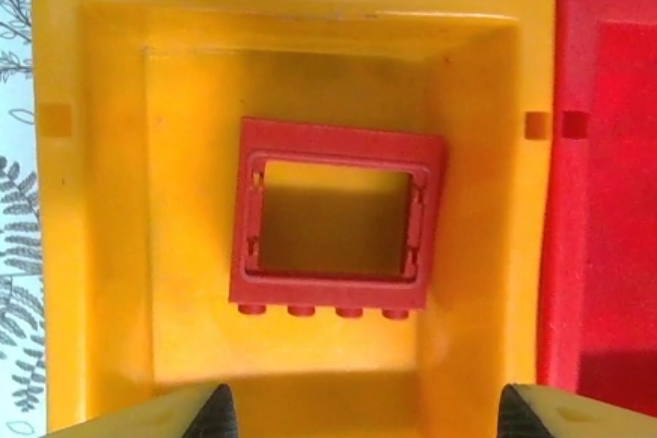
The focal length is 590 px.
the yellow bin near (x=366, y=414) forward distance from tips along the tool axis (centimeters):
9.7
